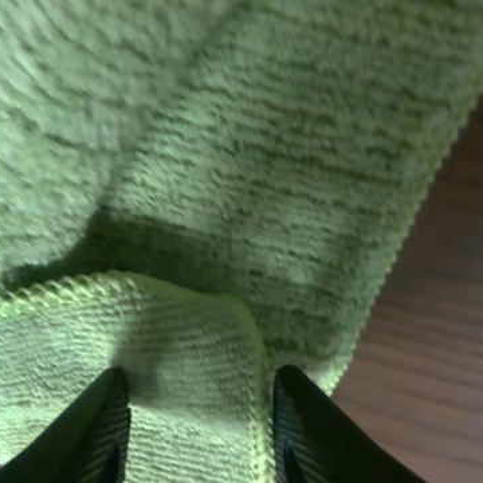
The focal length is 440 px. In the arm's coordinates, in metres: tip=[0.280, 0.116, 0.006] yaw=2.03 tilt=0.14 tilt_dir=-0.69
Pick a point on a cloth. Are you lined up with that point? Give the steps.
Cloth: at (192, 145)
Where the gripper would land: (197, 385)
Error right in the picture ≈ -0.003 m
Error up in the picture ≈ 0.052 m
Picture right, in the arm's axes = (cos(yaw), sin(yaw)) = (cos(2.03), sin(2.03)) = (-0.443, 0.896)
Picture up, in the arm's axes = (-sin(yaw), cos(yaw)) = (-0.896, -0.443)
Move = error right × picture right + error up × picture up = -0.003 × (-0.443, 0.896) + 0.052 × (-0.896, -0.443) = (-0.045, -0.026) m
Target = tip + move = (0.280, 0.116) + (-0.045, -0.026) = (0.235, 0.090) m
Distance to move = √((-0.045)² + (-0.026)²) = 0.052 m
Lined up (within 0.02 m)? 0.052 ≥ 0.02, so no
